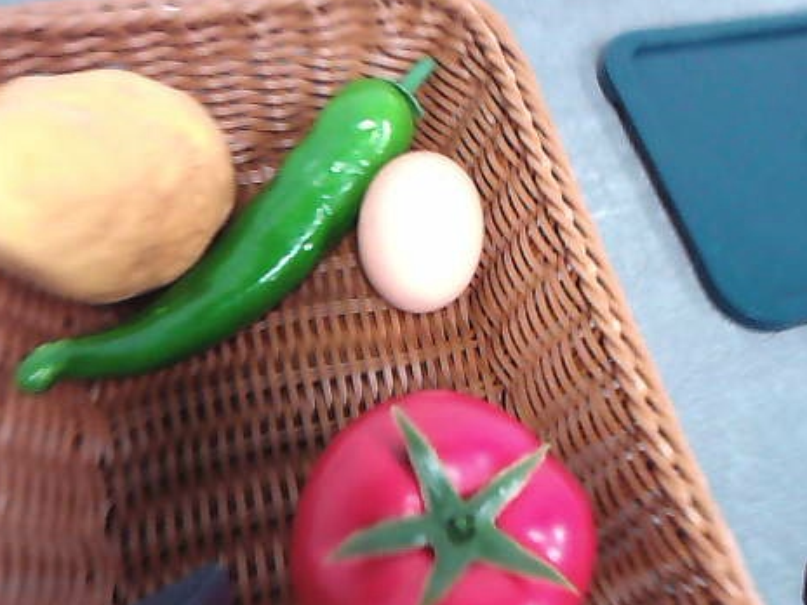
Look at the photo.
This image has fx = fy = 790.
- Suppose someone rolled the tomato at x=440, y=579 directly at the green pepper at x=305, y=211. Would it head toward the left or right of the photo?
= left
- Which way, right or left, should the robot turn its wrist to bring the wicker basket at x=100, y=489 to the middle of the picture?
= left
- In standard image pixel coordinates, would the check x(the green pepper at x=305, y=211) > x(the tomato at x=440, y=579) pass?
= no
